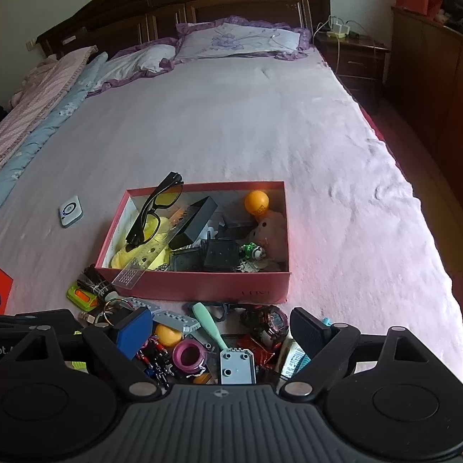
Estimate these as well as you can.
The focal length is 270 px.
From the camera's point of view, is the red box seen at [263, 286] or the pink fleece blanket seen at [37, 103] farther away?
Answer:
the pink fleece blanket
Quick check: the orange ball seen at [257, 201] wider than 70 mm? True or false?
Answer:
false
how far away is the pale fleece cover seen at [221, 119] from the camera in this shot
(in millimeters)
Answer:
about 720 mm
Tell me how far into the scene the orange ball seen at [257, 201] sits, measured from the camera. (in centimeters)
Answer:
about 41 cm
